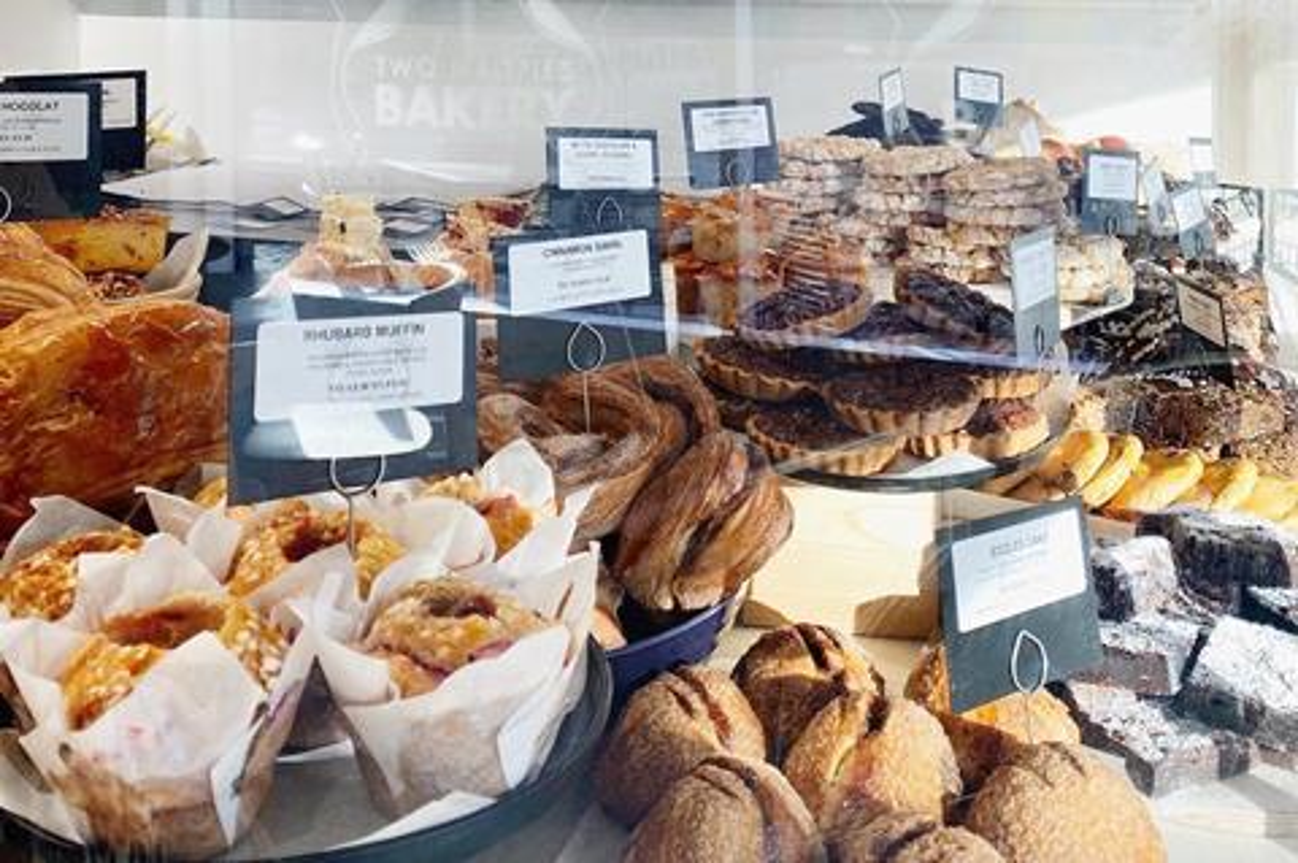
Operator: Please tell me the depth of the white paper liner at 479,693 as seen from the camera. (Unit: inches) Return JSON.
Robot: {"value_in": 29.8}
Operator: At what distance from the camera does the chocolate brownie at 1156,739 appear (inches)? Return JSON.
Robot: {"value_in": 38.5}
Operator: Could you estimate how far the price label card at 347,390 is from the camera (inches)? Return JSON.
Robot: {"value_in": 31.4}
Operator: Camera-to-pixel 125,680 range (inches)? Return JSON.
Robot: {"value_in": 28.5}
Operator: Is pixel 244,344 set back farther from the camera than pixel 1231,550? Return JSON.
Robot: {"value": false}
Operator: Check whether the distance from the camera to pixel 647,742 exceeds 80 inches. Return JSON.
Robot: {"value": false}
